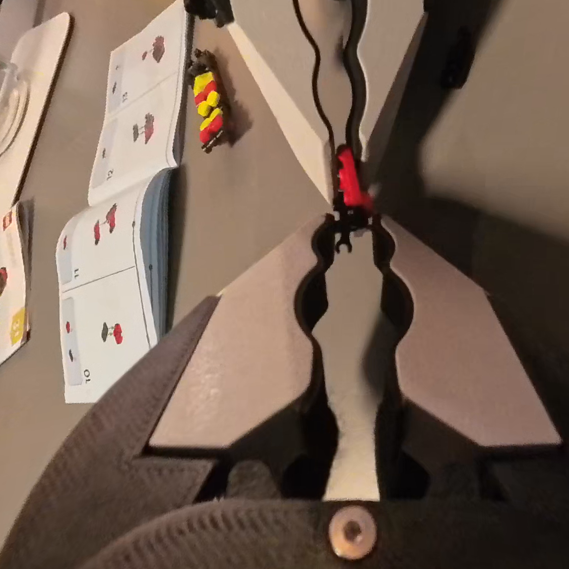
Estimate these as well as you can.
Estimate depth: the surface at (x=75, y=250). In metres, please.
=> Approximately 0.282 m.
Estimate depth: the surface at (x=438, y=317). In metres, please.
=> Approximately 0.085 m.
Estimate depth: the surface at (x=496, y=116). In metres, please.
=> Approximately 0.124 m.
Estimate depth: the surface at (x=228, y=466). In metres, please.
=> Approximately 0.067 m.
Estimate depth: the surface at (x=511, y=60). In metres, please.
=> Approximately 0.123 m.
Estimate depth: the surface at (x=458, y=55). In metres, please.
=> Approximately 0.133 m.
